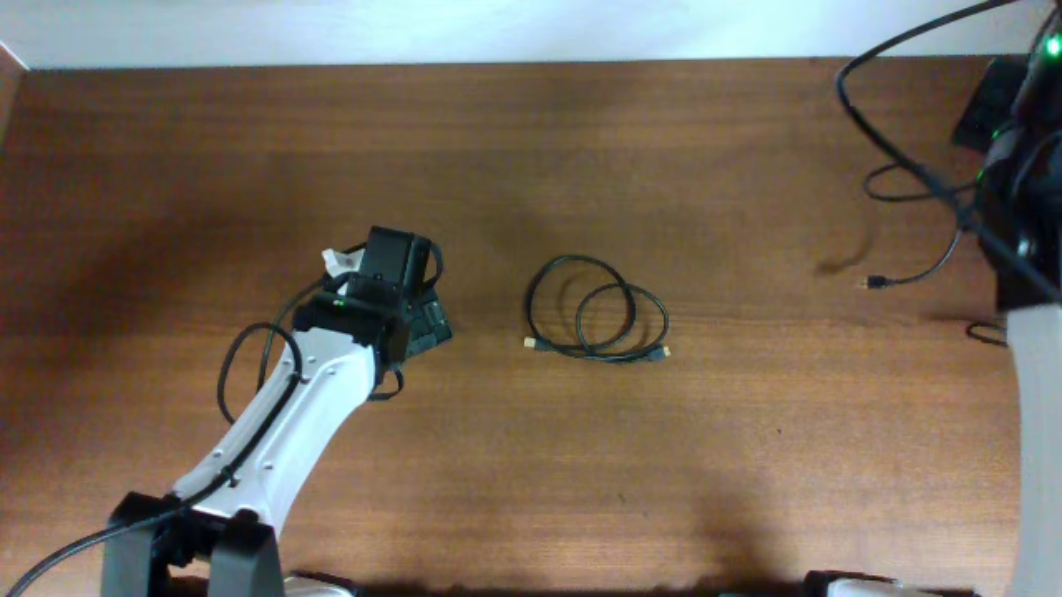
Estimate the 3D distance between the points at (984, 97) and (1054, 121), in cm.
12.1
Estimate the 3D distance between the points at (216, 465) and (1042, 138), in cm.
52.8
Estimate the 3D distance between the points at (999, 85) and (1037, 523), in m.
0.302
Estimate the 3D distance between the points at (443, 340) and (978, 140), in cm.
52.0
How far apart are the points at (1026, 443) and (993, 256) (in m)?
0.106
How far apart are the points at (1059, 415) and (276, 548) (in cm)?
43.5
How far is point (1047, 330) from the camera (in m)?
0.399
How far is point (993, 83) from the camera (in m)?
0.530
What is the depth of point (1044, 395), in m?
0.407
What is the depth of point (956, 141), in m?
0.564
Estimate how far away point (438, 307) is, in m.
0.814
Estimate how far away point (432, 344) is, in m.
0.791
